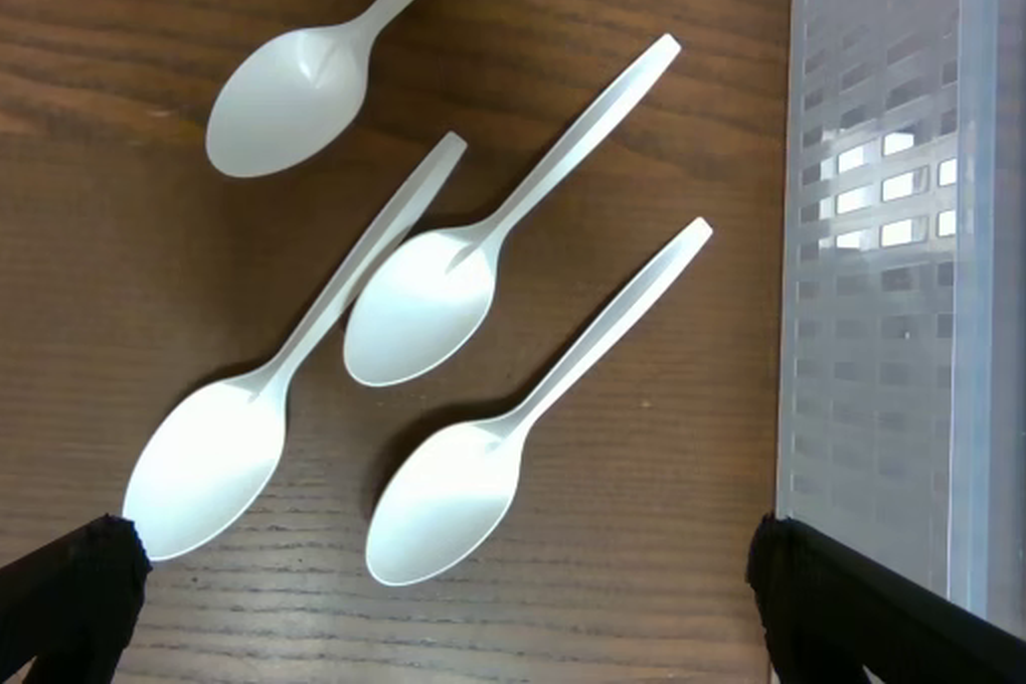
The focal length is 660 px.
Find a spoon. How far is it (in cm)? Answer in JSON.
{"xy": [429, 290], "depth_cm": 21.3}
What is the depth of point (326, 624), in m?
0.22
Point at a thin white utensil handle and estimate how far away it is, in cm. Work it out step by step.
Location: (662, 270)
Edge pixels: (516, 417), (708, 225)
Apparent span = sqrt((708 - 516)^2 + (417 - 225)^2) = 272 px
Actual span ≈ 10.0 cm
Depth = focal length * actual span / apparent span = 660 * 10.0 / 272 = 24.3 cm
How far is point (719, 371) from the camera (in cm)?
23.8
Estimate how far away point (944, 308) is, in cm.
16.6
